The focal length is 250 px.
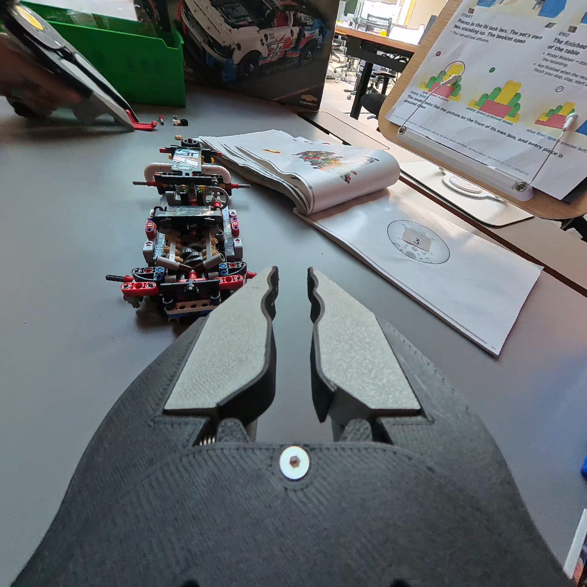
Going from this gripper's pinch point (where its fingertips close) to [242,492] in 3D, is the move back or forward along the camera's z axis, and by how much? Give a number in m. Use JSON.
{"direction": "back", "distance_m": 0.107}

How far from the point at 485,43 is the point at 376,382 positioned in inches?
20.62

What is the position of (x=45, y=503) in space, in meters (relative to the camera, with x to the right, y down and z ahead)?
(-0.121, 0.103, 0.120)

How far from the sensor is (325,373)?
0.073 meters

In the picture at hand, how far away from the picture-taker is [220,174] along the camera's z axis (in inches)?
9.85

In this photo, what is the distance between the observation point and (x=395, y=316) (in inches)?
9.28

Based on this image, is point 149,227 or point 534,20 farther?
point 534,20

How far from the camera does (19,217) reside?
24.4 centimetres

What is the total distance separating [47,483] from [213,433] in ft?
0.449

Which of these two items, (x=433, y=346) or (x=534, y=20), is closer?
(x=433, y=346)

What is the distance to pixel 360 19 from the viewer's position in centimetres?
378.5

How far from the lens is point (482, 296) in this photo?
27.0 centimetres

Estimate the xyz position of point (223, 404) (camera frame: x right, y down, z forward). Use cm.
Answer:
(-1.8, 2.9, 6.4)

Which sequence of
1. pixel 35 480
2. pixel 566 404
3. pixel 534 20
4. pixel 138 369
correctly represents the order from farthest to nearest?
pixel 534 20
pixel 566 404
pixel 138 369
pixel 35 480

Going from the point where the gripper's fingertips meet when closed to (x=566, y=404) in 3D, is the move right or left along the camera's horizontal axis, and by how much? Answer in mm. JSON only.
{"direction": "right", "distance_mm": 224}

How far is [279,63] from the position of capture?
0.624 meters

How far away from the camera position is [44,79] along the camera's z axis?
0.339 metres

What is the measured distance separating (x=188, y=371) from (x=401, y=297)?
0.232 metres

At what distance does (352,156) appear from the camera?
1.267ft

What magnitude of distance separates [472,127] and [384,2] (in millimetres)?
6143

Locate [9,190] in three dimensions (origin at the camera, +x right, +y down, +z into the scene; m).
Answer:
(-0.310, -0.112, 0.268)

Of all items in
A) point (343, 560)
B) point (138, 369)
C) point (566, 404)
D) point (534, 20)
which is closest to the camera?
point (343, 560)

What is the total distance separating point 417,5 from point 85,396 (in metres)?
7.121

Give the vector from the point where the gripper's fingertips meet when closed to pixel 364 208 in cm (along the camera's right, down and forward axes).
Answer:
(10.3, -10.8, 20.1)

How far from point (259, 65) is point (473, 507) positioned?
85.9 cm

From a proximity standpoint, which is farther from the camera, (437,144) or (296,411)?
(437,144)

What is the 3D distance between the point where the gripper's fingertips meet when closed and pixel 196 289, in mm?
77
